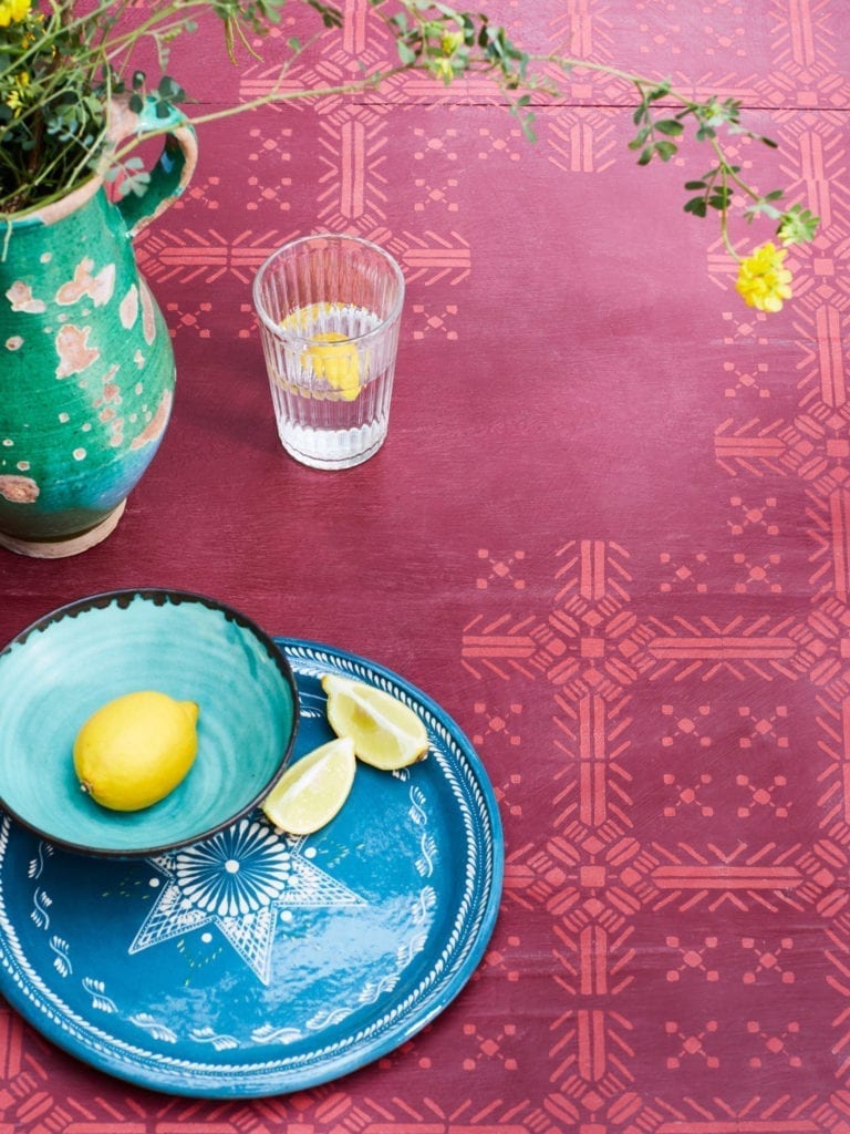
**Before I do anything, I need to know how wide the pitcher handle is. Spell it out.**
forty-four millimetres

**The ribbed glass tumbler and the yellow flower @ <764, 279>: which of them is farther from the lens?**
the ribbed glass tumbler

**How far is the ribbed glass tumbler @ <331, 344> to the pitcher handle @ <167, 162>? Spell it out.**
one hundred sixty-seven millimetres

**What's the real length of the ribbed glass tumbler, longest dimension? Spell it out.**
one hundred forty-four millimetres

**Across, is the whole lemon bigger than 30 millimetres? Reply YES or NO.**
YES

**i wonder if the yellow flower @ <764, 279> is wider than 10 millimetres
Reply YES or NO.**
YES

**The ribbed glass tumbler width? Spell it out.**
eighty-two millimetres

